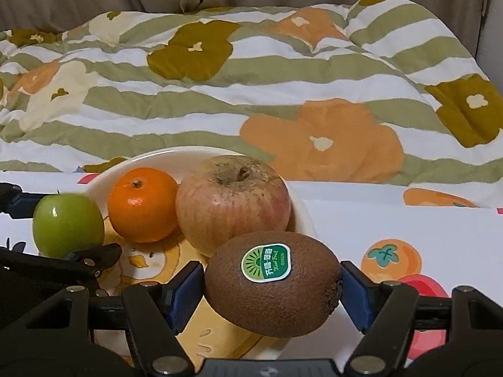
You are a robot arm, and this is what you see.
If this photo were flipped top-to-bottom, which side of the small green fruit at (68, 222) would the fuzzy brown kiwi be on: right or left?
right
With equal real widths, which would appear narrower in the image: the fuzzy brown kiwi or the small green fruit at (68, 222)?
the small green fruit
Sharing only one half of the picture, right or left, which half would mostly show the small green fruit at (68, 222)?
left
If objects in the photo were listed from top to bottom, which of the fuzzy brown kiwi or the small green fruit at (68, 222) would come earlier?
the small green fruit
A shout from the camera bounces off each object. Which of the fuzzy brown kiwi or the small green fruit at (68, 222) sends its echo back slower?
the small green fruit
